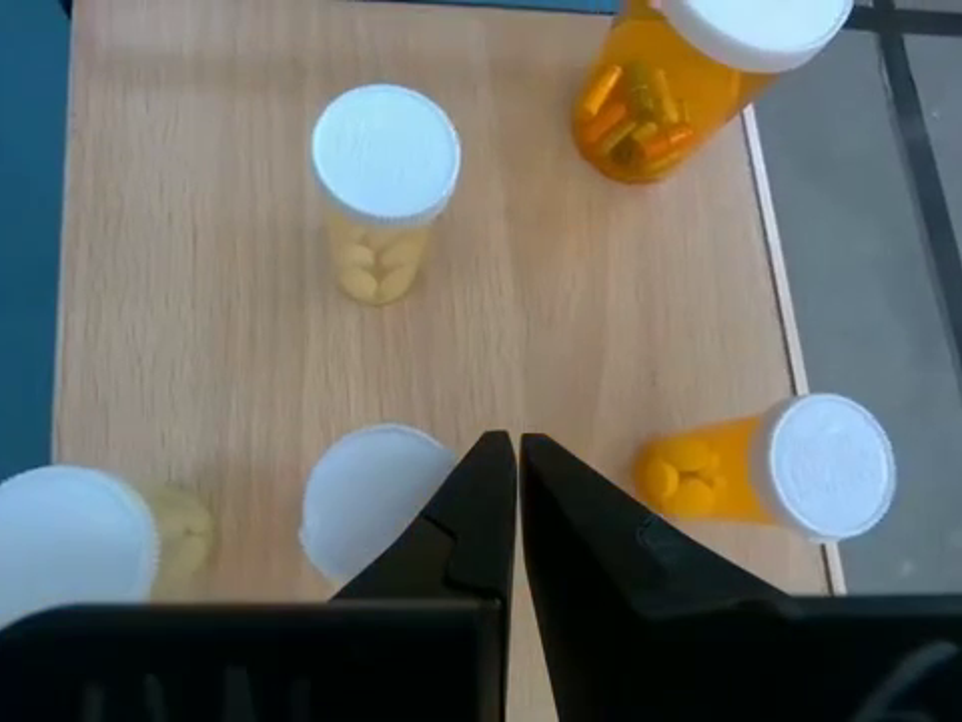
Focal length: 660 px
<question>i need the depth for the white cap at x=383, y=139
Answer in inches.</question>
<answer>4.6 in</answer>
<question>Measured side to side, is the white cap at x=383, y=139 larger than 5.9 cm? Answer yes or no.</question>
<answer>No</answer>
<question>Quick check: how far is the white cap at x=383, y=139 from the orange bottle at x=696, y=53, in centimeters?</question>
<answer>7.4 cm</answer>
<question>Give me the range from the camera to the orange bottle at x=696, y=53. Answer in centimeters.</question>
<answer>14.1 cm</answer>
